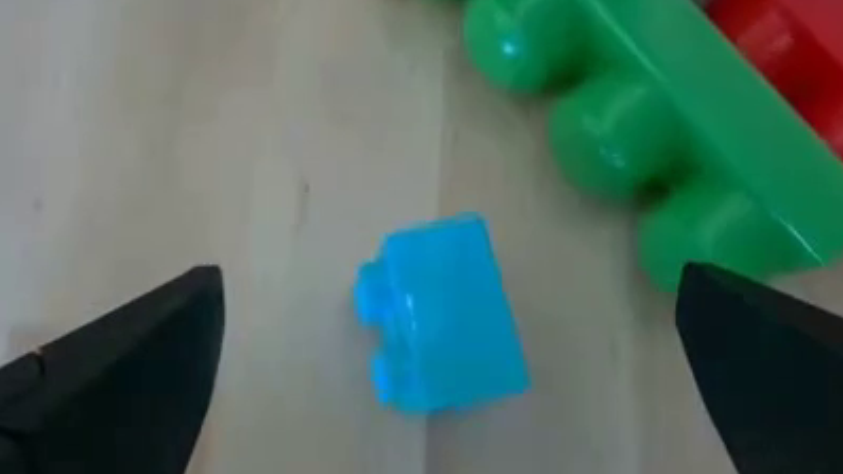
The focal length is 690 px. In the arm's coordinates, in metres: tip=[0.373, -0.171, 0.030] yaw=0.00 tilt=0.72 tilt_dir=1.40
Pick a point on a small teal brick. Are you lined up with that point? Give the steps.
Small teal brick: pixel (445, 365)
Spot straight below the gripper: (441, 303)
Error right in the image ≈ 0.001 m
Error up in the image ≈ -0.011 m
Image right, in the arm's axes = (cos(yaw), sin(yaw)) = (cos(0.00), sin(0.00)) = (1.000, 0.000)
Image up, in the arm's axes = (-sin(yaw), cos(yaw)) = (0.000, 1.000)
Move = error right × image right + error up × image up = 0.001 × (1.000, 0.000) + (-0.011) × (0.000, 1.000) = (0.001, -0.011) m
New position = tip + move = (0.373, -0.171) + (0.001, -0.011) = (0.374, -0.182) m
Distance to move = √(0.001² + (-0.011)²) = 0.011 m
Lined up (within 0.02 m)? 0.011 < 0.02, so yes
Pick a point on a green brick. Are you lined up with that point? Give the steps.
Green brick: pixel (676, 134)
Spot straight below the gripper: (441, 303)
Error right in the image ≈ 0.054 m
Error up in the image ≈ 0.038 m
Image right, in the arm's axes = (cos(yaw), sin(yaw)) = (cos(0.00), sin(0.00)) = (1.000, 0.000)
Image up, in the arm's axes = (-sin(yaw), cos(yaw)) = (0.000, 1.000)
Move = error right × image right + error up × image up = 0.054 × (1.000, 0.000) + 0.038 × (0.000, 1.000) = (0.054, 0.038) m
New position = tip + move = (0.373, -0.171) + (0.054, 0.038) = (0.427, -0.133) m
Distance to move = √(0.054² + 0.038²) = 0.066 m
Lined up (within 0.02 m)? 0.066 ≥ 0.02, so no
